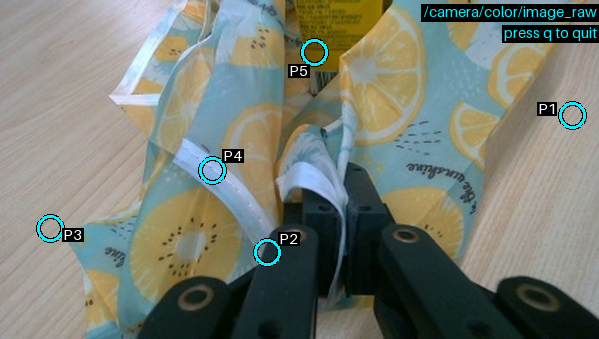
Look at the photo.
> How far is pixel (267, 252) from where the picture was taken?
The range from the camera to pixel (267, 252) is 2.7 in.
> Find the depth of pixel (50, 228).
From the look of it, pixel (50, 228) is 6.9 in from the camera.
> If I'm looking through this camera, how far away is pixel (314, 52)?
Pixel (314, 52) lies at roughly 6.4 in from the camera.
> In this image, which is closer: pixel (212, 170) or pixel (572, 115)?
Between pixel (212, 170) and pixel (572, 115), the lens is nearest to pixel (212, 170).
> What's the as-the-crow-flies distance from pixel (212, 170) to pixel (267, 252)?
The Euclidean distance from pixel (212, 170) to pixel (267, 252) measures 1.3 in.
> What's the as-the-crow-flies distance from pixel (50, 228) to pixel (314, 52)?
The distance of pixel (50, 228) from pixel (314, 52) is about 7.1 in.
